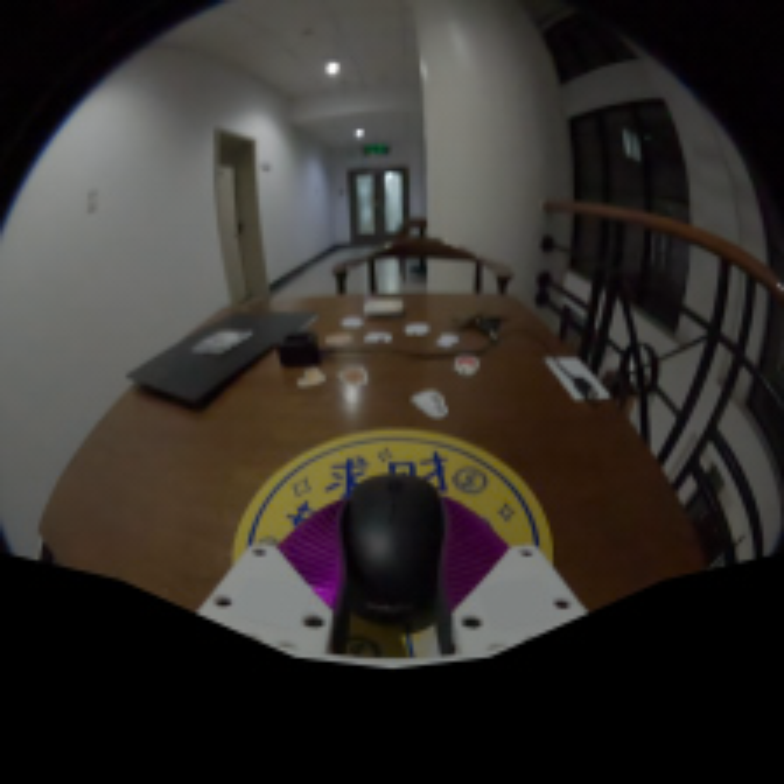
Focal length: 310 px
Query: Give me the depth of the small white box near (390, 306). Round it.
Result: 0.54 m from the camera.
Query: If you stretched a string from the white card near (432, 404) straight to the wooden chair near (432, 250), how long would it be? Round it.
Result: Looks like 1.11 m.
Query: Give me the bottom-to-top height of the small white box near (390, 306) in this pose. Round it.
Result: I'd say 0.02 m.
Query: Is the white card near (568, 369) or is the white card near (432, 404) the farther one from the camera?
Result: The farther one is the white card near (568, 369).
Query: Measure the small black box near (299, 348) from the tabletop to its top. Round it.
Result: It stands 0.03 m high.
